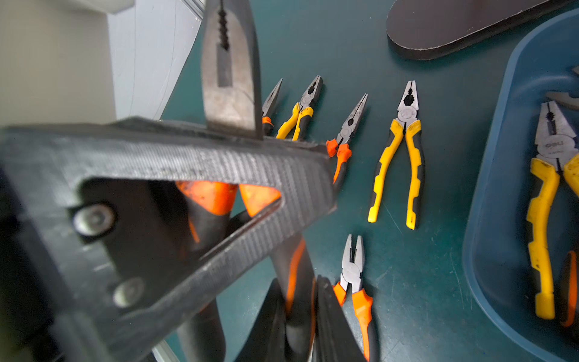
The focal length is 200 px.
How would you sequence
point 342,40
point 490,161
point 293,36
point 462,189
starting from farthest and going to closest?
point 293,36 → point 342,40 → point 462,189 → point 490,161

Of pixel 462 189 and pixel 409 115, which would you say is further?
pixel 409 115

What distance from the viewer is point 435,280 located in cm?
20.6

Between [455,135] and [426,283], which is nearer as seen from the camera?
[426,283]

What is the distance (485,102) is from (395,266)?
7.94 inches

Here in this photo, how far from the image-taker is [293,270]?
0.234ft

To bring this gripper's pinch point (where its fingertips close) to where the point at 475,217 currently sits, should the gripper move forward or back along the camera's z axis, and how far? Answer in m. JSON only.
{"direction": "forward", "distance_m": 0.061}

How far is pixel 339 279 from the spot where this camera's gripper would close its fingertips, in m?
0.172

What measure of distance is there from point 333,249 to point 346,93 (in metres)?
0.219

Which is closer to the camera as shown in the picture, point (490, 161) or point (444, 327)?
point (490, 161)

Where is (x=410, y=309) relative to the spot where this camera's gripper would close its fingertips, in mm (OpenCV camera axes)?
(113, 76, 114)

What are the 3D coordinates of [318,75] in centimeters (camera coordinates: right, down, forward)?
(4.2, -16.6, 35.9)

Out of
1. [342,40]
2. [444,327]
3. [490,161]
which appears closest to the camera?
[490,161]

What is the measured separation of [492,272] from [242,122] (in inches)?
10.01

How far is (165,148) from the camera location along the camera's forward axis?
0.054 metres

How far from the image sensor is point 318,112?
334 millimetres

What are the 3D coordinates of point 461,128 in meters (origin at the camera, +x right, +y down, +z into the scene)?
(0.192, -0.052, 0.233)

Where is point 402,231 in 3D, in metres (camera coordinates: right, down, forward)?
(0.122, 0.058, 0.231)

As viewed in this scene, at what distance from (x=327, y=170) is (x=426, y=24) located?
330 mm

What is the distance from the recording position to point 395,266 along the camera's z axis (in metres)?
0.224

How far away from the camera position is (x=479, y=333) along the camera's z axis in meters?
0.182

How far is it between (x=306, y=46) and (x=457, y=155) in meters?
0.313

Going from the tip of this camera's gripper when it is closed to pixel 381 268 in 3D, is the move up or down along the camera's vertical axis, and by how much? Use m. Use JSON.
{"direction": "down", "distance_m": 0.045}

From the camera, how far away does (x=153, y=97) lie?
24.47 inches

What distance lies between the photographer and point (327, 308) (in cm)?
6.6

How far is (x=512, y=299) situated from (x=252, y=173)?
0.837 feet

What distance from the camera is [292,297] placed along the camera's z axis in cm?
7.2
